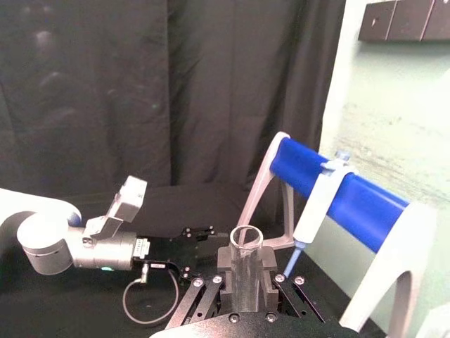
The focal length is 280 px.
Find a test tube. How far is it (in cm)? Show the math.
Location: (241, 264)
Endpoints: (231, 268), (261, 268)
Apparent size = 261 - 231 = 30 px
True size ≈ 1.6 cm
Distance from the camera = focal length · true size / apparent size = 280 · 1.6 / 30 = 14.9 cm
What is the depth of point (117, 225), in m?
0.35
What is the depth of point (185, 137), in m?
0.83
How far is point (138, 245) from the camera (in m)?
0.42
